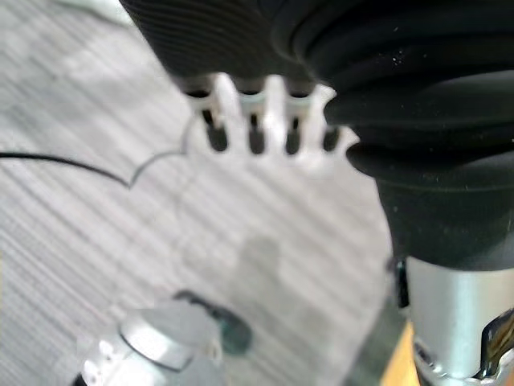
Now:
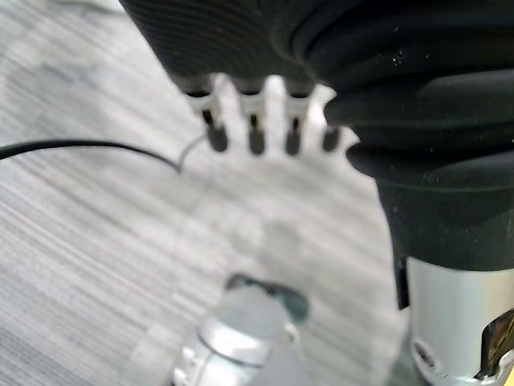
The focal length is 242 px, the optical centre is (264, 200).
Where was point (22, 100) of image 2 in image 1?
[0, 87]
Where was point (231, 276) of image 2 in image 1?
[178, 293]
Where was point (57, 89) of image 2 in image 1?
[38, 83]
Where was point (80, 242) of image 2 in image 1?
[25, 237]
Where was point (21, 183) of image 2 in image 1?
out of view
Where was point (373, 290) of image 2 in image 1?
[322, 326]
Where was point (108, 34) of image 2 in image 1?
[103, 40]
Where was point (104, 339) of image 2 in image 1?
[28, 344]
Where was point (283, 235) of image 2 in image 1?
[240, 258]
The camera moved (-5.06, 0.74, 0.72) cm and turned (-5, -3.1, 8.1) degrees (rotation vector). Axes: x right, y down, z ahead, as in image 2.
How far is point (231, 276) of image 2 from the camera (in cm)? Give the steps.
Match in image 1: (178, 293)
Lens distortion: small
With the camera's turn undone = (178, 293) rotated by (5, 3.1, -8.1) degrees = (207, 278)
Parallax in x = 207 - 231 = -24 px
Pixels from centre = 207 - 264 = -57 px
Depth = (focal length × move right - pixels from centre × move ahead) / parallax = (242 × (-5.06) - (-57) × 0.72) / (-24) = (-1224.52 - (-41.04)) / (-24) = -1183.48 / (-24) = 49.3 cm
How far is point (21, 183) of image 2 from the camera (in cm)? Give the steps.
Match in image 1: out of view, so can't triangulate
Estimated depth ≈ 47.0 cm
